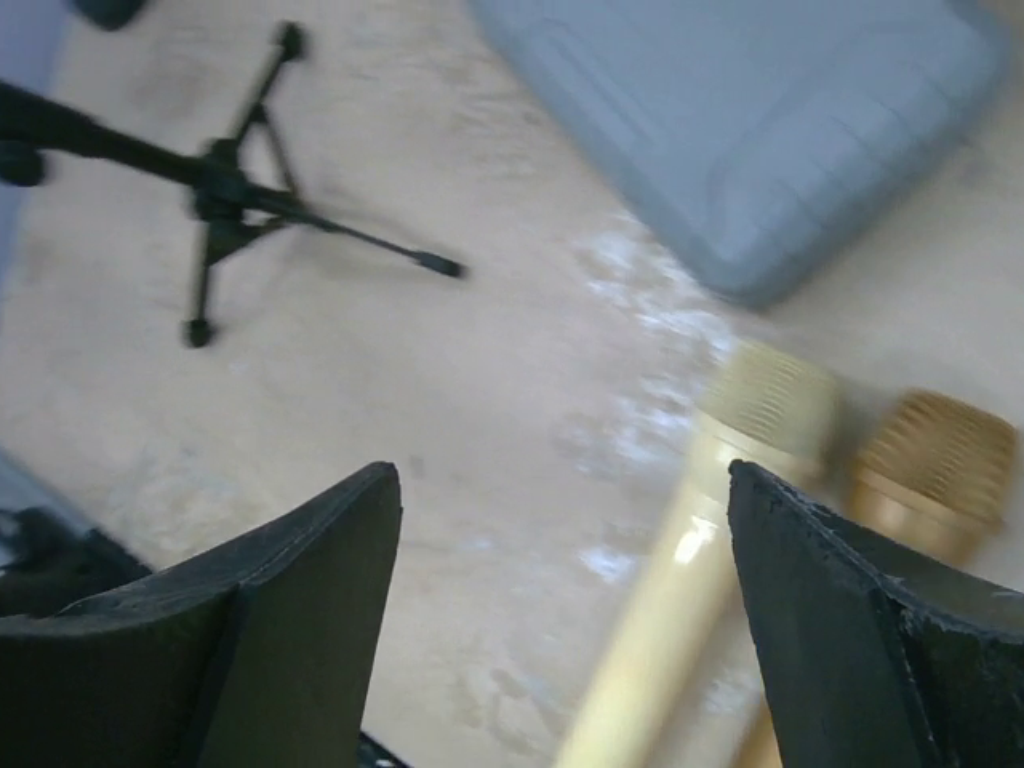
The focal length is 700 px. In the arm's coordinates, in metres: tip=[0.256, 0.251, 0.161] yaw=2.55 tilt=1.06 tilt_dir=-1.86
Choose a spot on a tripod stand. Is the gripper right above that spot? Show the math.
Tripod stand: pixel (29, 124)
Where the gripper would land: (704, 515)
Offset right in the picture ≈ -0.220 m
Offset up in the picture ≈ 0.144 m
Picture right, in the arm's axes = (cos(yaw), sin(yaw)) = (cos(2.55), sin(2.55)) = (-0.830, 0.558)
Picture up, in the arm's axes = (-sin(yaw), cos(yaw)) = (-0.558, -0.830)
Move = offset right × picture right + offset up × picture up = -0.220 × (-0.830, 0.558) + 0.144 × (-0.558, -0.830) = (0.102, -0.242) m
Target = tip + move = (0.256, 0.251) + (0.102, -0.242) = (0.358, 0.009) m
Length of the move = √(0.102² + (-0.242)²) = 0.263 m
Lined up (within 0.02 m)? 0.263 ≥ 0.02, so no
